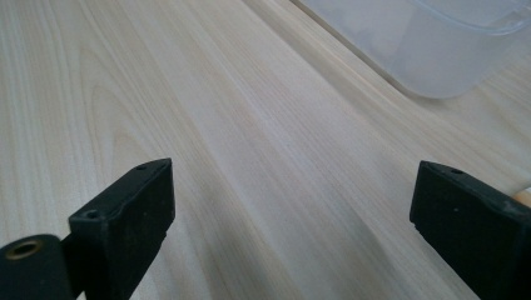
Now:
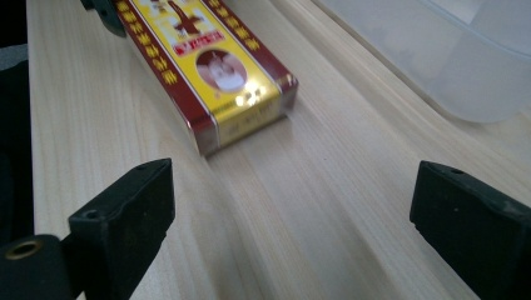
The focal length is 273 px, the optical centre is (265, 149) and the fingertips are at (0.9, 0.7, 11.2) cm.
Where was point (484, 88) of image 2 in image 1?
[439, 63]
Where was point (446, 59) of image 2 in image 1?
[402, 36]
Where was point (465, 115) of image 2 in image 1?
[425, 92]
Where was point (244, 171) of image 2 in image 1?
[205, 164]
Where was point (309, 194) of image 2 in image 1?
[274, 182]
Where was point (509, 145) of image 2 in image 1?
[467, 119]
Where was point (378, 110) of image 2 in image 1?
[341, 92]
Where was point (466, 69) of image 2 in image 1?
[422, 45]
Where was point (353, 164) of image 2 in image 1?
[317, 148]
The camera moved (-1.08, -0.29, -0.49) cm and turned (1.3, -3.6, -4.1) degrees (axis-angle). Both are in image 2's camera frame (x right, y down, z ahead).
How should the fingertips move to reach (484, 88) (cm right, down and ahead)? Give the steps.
Same point in image 1: (439, 63)
Lens distortion: small
With the camera's turn undone = (439, 63) rotated by (-1.3, 3.6, 4.1) degrees = (469, 80)
Parallax in x = 469 - 484 = -15 px
Pixels from centre = 469 - 265 = 204 px
Depth = (focal length · move right - pixels from centre · move ahead) / parallax = (273 · (-1.08) - 204 · (-0.49)) / (-15) = (-294.84 - (-99.96)) / (-15) = -194.88 / (-15) = 13.0 cm
Right of the camera = (x - centre x) · depth / focal length = (484 - 265) · 13.0 / 273 = 10.4 cm
Down from the camera = (y - centre y) · depth / focal length = (88 - 149) · 13.0 / 273 = -2.9 cm
Offset = (right, down, depth) - fingertips = (10.4, -2.9, 13.0) - (0.9, 0.7, 11.2) = (9.5, -3.6, 1.8) cm
Is that point where the fingertips would close? no
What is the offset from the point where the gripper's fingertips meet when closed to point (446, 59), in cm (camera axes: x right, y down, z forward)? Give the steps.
Same point in image 1: (402, 36)
Lens distortion: small
With the camera's turn undone = (402, 36) rotated by (-1.3, 3.6, 4.1) degrees = (431, 50)
Parallax in x = 431 - 446 = -15 px
Pixels from centre = 431 - 265 = 166 px
Depth = (focal length · move right - pixels from centre · move ahead) / parallax = (273 · (-1.08) - 166 · (-0.49)) / (-15) = (-294.84 - (-81.34)) / (-15) = -213.5 / (-15) = 14.2 cm
Right of the camera = (x - centre x) · depth / focal length = (446 - 265) · 14.2 / 273 = 9.4 cm
Down from the camera = (y - centre y) · depth / focal length = (59 - 149) · 14.2 / 273 = -4.7 cm
Offset = (right, down, depth) - fingertips = (9.4, -4.7, 14.2) - (0.9, 0.7, 11.2) = (8.5, -5.4, 3.0) cm
Is that point where the fingertips would close? no
